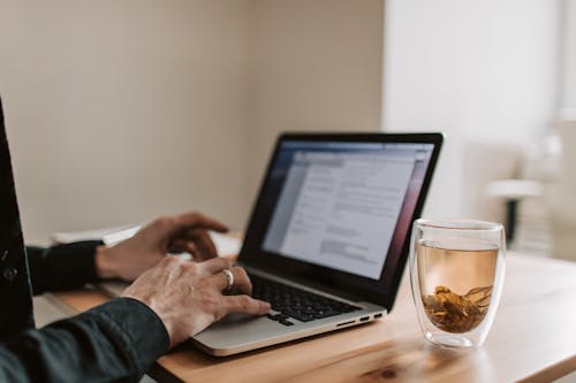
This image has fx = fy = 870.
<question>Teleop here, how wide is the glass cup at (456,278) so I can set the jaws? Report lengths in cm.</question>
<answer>8.2 cm.</answer>
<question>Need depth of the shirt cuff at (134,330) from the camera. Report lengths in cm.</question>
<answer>72.7 cm.</answer>
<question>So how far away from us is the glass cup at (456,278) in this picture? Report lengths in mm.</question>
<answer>766 mm.</answer>
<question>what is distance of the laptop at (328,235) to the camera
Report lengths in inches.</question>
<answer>38.3 in.</answer>
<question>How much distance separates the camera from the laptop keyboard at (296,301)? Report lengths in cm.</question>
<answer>87.3 cm.</answer>
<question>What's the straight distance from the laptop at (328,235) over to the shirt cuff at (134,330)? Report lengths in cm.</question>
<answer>30.9 cm.</answer>
